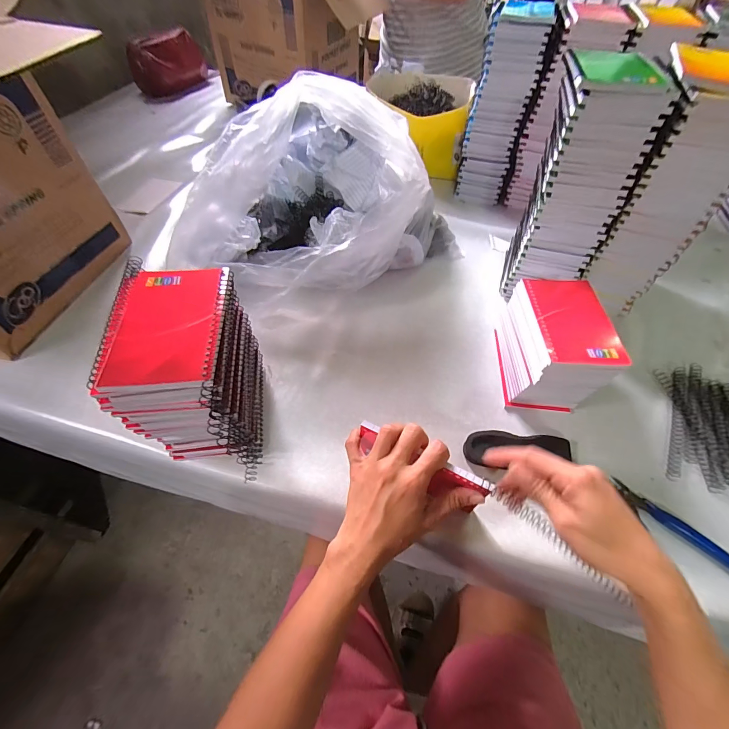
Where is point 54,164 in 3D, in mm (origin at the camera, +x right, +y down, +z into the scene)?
(-418, -269, 474)

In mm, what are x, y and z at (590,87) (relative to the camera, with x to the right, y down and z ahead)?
(228, -278, 354)

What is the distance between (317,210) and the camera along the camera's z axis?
54.6 centimetres

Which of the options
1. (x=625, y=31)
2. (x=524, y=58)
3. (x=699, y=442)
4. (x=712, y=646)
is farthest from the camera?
(x=524, y=58)

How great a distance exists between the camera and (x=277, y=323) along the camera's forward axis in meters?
0.518

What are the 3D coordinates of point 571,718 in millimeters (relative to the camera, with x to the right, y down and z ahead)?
(235, 401, 399)

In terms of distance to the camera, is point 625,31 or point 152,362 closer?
point 152,362

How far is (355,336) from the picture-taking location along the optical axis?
518 millimetres

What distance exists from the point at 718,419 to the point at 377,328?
1.445 ft

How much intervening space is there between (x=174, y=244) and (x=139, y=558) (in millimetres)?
1016

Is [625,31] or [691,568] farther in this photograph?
[625,31]

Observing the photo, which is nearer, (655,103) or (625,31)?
(655,103)

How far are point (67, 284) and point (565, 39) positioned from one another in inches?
32.41

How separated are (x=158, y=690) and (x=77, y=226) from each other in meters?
1.088

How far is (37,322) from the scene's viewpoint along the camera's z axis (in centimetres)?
49.5

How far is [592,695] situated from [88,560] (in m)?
1.386

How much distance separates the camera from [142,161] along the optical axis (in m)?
0.779

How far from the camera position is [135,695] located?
87.6 centimetres

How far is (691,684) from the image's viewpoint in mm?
225

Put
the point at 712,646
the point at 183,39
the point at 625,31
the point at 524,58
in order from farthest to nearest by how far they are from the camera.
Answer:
the point at 183,39
the point at 524,58
the point at 625,31
the point at 712,646

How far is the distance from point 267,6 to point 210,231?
2.173 feet

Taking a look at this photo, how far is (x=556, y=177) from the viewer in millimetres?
423

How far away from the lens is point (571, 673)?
2.964 feet
